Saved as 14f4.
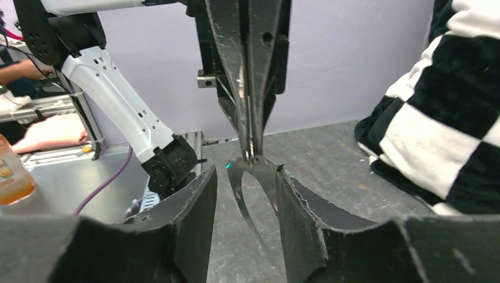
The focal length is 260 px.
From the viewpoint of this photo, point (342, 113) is 84.3cm away.
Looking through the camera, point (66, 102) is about 105.8cm away.
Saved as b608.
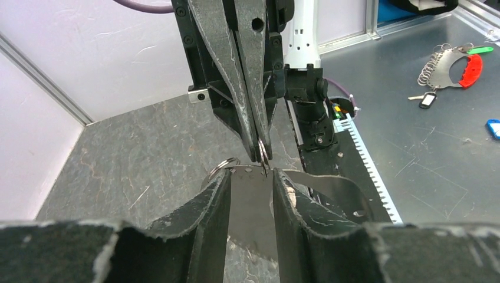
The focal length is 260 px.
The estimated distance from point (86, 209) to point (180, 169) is 25.9cm.
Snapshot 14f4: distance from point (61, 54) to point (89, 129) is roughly 38.6cm
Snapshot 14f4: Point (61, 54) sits 37.5cm from the camera.
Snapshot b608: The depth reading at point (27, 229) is 3.4cm.
